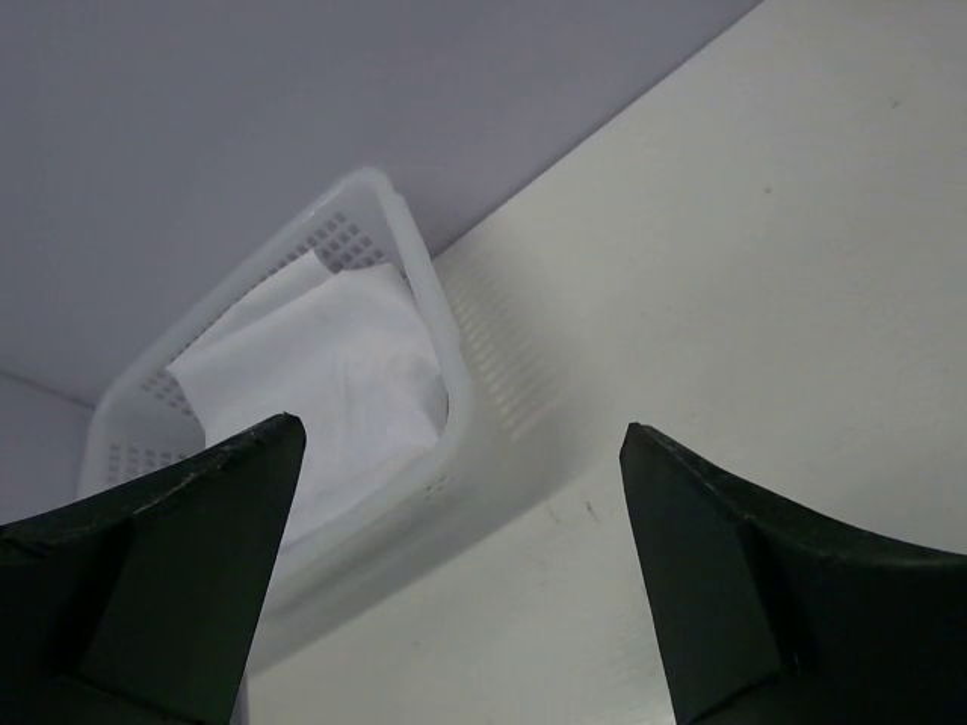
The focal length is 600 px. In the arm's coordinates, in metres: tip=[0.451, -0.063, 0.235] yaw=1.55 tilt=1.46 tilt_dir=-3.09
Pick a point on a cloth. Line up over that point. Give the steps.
Cloth: at (324, 348)
Where the gripper would land: (692, 588)
Offset right in the picture ≈ -0.234 m
Offset up in the picture ≈ 0.192 m
Picture right, in the arm's axes = (cos(yaw), sin(yaw)) = (cos(1.55), sin(1.55)) = (0.021, 1.000)
Picture up, in the arm's axes = (-sin(yaw), cos(yaw)) = (-1.000, 0.021)
Move = offset right × picture right + offset up × picture up = -0.234 × (0.021, 1.000) + 0.192 × (-1.000, 0.021) = (-0.197, -0.230) m
New position = tip + move = (0.451, -0.063) + (-0.197, -0.230) = (0.254, -0.293) m
Length of the move = √((-0.197)² + (-0.230)²) = 0.303 m
Lined up to begin with (within 0.02 m)? 0.303 ≥ 0.02, so no
